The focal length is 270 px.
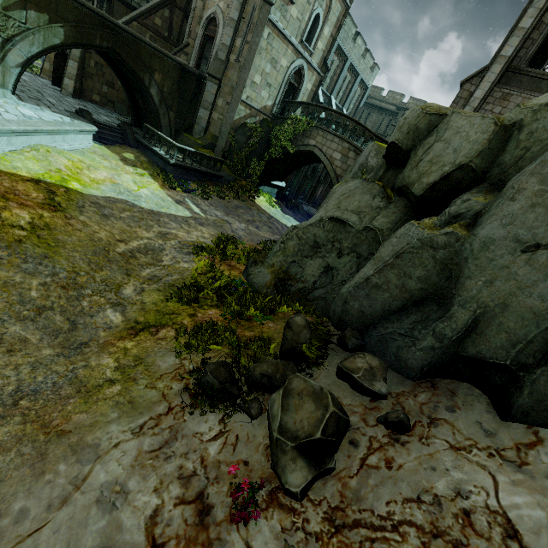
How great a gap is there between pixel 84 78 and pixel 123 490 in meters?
26.5

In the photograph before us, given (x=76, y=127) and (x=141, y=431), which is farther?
(x=76, y=127)

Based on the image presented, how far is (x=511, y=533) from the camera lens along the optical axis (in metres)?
2.72

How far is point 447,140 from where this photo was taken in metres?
5.95

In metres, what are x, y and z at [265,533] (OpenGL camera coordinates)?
(-0.09, -2.71, -2.87)

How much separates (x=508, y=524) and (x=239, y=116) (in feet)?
70.3

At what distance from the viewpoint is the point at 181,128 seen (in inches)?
738

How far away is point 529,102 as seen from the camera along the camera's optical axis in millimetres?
4902

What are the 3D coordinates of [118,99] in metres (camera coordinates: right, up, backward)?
(-12.51, 14.03, -22.06)

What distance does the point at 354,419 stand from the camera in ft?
12.8

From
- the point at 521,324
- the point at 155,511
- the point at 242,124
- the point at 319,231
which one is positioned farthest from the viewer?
the point at 242,124

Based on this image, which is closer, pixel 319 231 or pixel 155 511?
pixel 155 511

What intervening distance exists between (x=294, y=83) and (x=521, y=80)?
13.8 meters

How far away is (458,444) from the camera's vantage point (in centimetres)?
345

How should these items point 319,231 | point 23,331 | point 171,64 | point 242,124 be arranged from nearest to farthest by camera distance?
point 23,331
point 319,231
point 171,64
point 242,124

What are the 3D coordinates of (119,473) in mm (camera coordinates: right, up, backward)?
(-1900, -2448, -3369)

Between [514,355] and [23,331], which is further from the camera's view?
[23,331]

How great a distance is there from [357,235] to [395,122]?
35.7 m

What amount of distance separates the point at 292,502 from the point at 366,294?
11.3 feet

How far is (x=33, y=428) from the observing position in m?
3.70

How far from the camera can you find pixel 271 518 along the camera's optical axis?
2.97 metres

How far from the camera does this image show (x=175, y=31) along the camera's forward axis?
22172mm

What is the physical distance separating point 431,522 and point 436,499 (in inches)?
9.6
